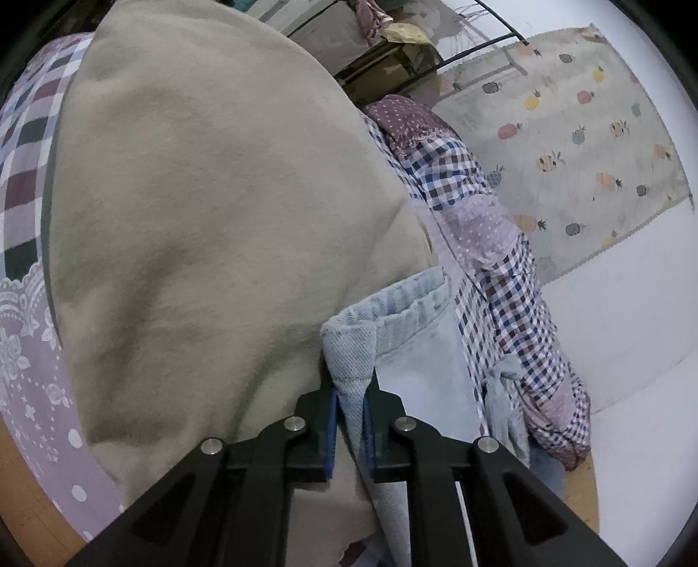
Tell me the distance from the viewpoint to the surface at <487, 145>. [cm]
About 101.6 cm.
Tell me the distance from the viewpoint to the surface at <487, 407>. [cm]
About 46.9 cm.
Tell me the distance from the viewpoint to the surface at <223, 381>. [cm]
About 7.7 cm.
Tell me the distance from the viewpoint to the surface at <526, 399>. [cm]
About 87.4 cm.
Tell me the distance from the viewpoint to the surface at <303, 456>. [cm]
About 6.8 cm.
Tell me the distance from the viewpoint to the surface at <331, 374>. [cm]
About 10.7 cm.
